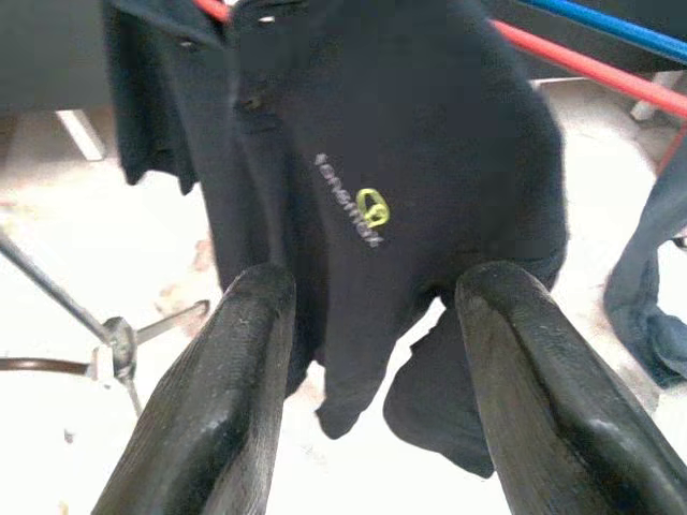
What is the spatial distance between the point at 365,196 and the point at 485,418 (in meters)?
0.194

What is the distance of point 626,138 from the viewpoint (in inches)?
46.48

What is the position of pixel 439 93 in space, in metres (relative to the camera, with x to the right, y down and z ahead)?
(0.037, -0.066, 0.175)

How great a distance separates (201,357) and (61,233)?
1.184 metres

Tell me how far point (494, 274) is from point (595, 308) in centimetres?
95.3

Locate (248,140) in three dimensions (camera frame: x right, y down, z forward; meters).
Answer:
(-0.068, -0.080, 0.298)

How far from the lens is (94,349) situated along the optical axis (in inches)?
19.04

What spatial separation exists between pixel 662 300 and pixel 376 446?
672mm

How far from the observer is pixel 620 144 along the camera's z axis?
117.0 centimetres

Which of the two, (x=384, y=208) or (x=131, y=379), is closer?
(x=384, y=208)

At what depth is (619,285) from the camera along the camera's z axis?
855 mm

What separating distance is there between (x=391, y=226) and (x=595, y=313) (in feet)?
2.637

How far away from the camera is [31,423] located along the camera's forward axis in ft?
2.547

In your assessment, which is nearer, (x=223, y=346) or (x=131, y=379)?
(x=223, y=346)

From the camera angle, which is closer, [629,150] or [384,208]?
[384,208]

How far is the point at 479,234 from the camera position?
0.683ft

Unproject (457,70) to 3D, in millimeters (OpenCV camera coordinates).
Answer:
(41, -71, 165)

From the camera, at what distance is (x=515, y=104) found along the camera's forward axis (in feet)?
0.525

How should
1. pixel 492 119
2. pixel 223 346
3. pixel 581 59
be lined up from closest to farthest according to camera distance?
pixel 223 346
pixel 492 119
pixel 581 59

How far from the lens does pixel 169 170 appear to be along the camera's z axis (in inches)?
21.85

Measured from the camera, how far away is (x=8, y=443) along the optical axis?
0.757m

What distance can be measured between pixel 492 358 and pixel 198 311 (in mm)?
872

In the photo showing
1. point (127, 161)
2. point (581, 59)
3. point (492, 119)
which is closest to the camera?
point (492, 119)
